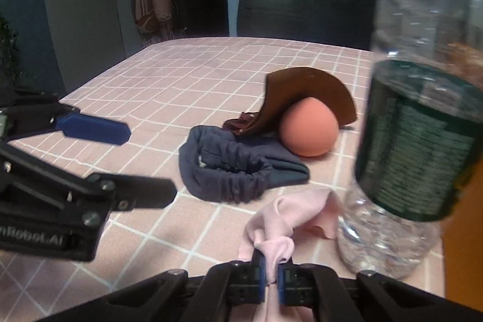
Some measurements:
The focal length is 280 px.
Prompt: what length is the navy cloth @ (220, 167)
(in cm) Reply in plain English.
Response: The actual length of the navy cloth @ (220, 167) is close to 10.9 cm.

Prompt: gripper aperture needed for the pink ball in cm? Reply in plain English.
Response: The physical width of the pink ball comes out to 4.9 cm.

Prompt: Estimate depth: the brown cloth @ (291, 85). (in cm) Reply in plain English.
Response: Measured from the camera, the brown cloth @ (291, 85) is 20.3 cm away.

